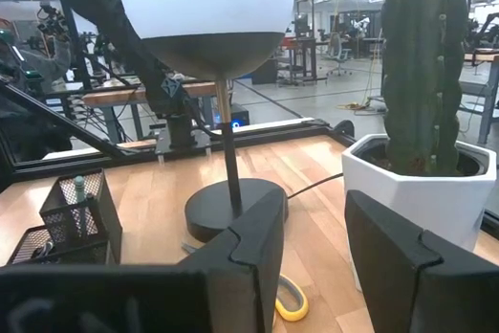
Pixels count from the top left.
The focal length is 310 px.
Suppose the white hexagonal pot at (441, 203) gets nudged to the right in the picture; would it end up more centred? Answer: No
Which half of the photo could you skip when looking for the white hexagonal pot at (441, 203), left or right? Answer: Left
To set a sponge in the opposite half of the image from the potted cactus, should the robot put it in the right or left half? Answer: Left
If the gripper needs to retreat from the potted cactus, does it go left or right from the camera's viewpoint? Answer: Left
